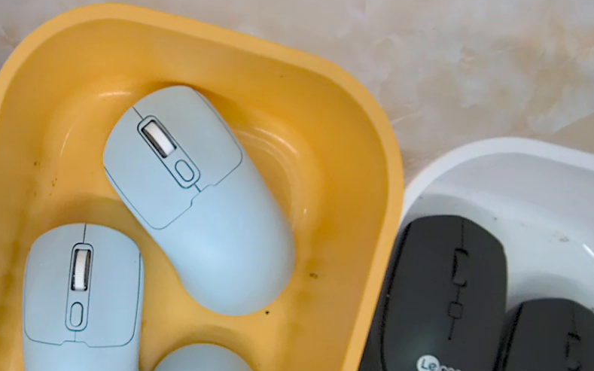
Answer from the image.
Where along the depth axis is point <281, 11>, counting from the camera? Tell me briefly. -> 27.8 cm, roughly.
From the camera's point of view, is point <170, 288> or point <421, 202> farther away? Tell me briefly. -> Point <421, 202> is the more distant one.
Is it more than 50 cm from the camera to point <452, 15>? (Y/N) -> N
